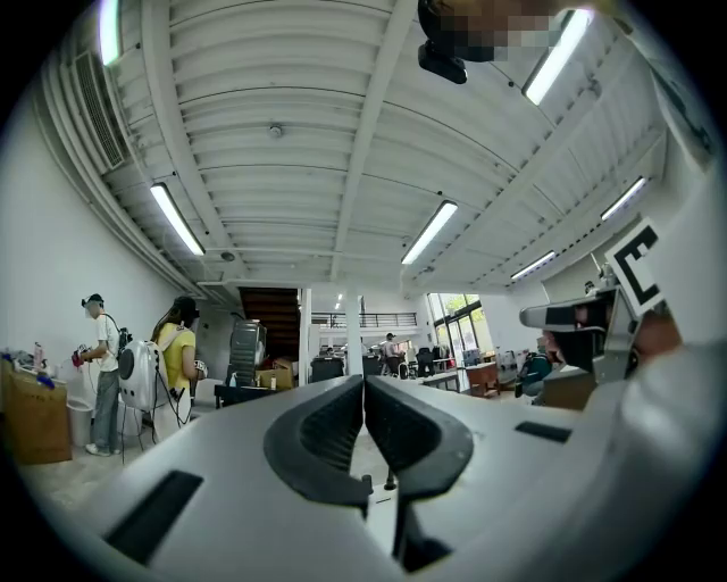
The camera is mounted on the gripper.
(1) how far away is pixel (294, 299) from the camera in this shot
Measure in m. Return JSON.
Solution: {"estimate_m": 3.664}
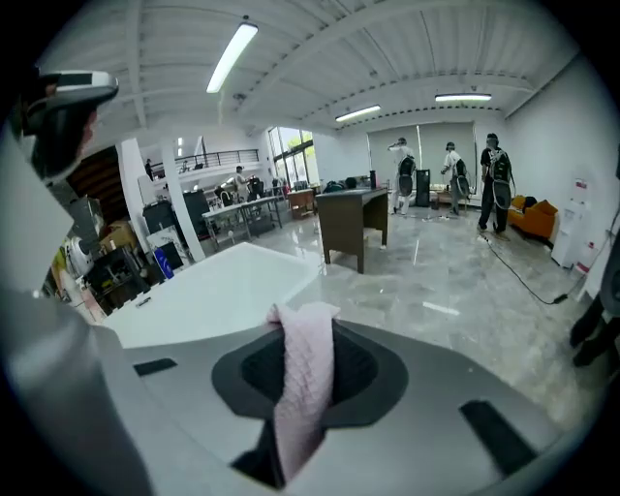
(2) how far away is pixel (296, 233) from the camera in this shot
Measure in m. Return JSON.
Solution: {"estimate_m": 3.020}
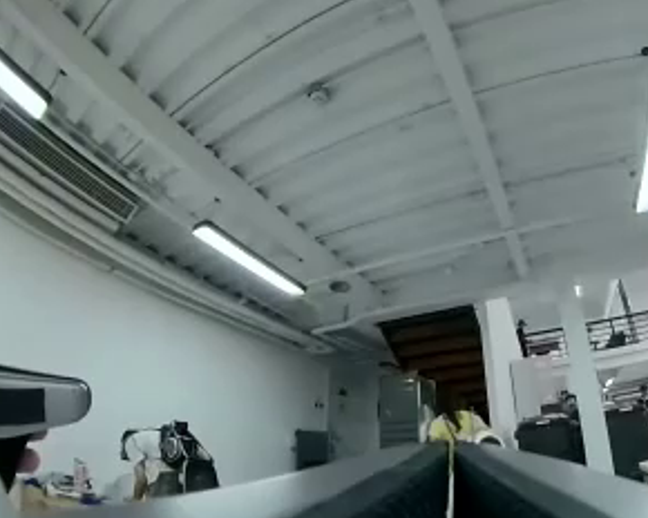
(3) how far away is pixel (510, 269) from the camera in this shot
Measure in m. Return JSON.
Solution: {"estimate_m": 3.084}
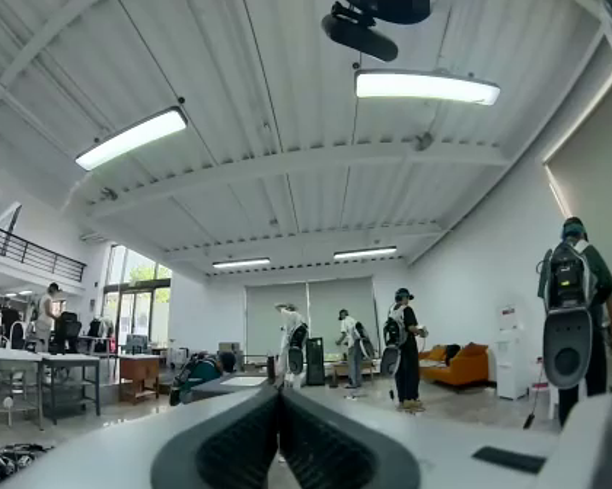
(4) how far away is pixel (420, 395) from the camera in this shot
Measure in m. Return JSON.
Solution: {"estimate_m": 2.672}
